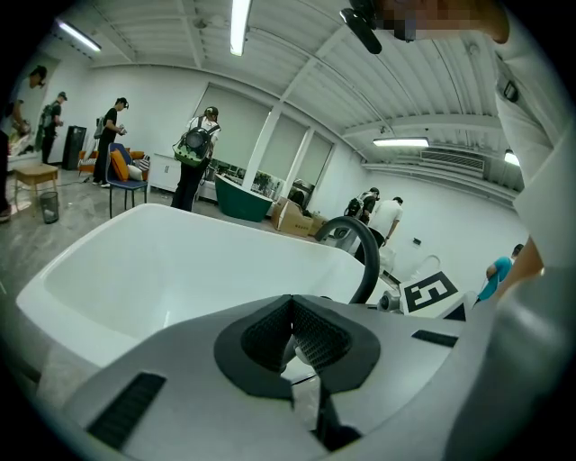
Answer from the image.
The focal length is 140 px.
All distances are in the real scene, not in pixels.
distance point <351, 148> and point <224, 153>
Use a full sentence.
The distance of point <351, 148> from point <224, 153> is about 3.43 metres.
which of point <224, 153> and point <336, 174> does the camera see from farther away
Use a full sentence.
Of the two, point <224, 153> and point <336, 174>, the farther is point <336, 174>.
From the camera's point of view, is point <282, 115> or point <356, 162> farther away? Use a full sentence.
As for point <356, 162> and point <282, 115>, the farther away is point <356, 162>.
Find the distance between point <225, 162> and the camera. Use a full sentence.
The estimated depth of point <225, 162> from the camera is 2.75 metres.
Could you work out the distance between point <336, 174> and point <282, 115>? Use a full sentence.
The actual distance between point <336, 174> and point <282, 115> is close to 2.11 metres.
I want to know how far point <202, 214> is from the camera. Use a full sentence.
In this image, the depth of point <202, 214> is roughly 2.09 metres.
distance from camera to point <351, 148>? Use a full sentence.
The depth of point <351, 148> is 3.43 metres.
